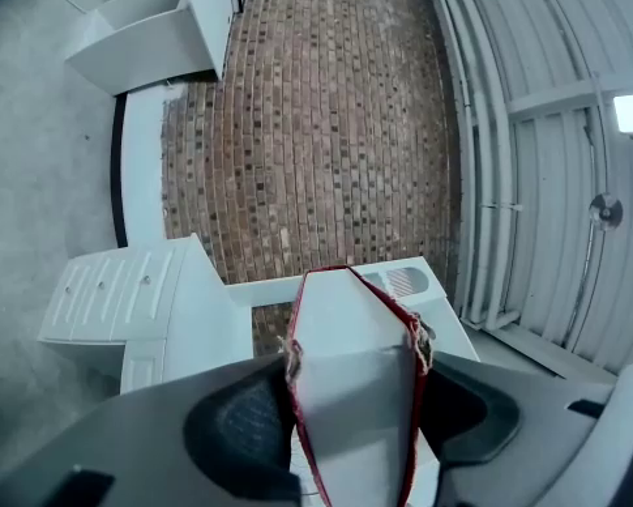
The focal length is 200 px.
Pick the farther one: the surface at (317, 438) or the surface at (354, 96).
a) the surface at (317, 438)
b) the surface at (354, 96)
b) the surface at (354, 96)
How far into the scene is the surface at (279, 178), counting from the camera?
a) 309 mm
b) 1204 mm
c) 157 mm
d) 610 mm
b) 1204 mm
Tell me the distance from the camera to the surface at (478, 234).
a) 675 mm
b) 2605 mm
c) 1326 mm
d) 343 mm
c) 1326 mm
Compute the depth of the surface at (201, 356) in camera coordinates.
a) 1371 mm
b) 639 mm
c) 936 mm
b) 639 mm
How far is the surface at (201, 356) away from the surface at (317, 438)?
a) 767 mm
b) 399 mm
a) 767 mm
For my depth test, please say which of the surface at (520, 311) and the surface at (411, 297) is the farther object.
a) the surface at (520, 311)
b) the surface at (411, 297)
a) the surface at (520, 311)
